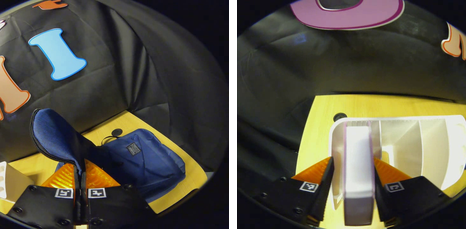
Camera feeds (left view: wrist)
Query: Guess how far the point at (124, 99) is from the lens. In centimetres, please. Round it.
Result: 54 centimetres
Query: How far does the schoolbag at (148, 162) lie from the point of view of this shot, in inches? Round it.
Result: 10 inches
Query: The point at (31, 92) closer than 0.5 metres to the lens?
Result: yes
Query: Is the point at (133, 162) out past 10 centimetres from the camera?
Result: yes
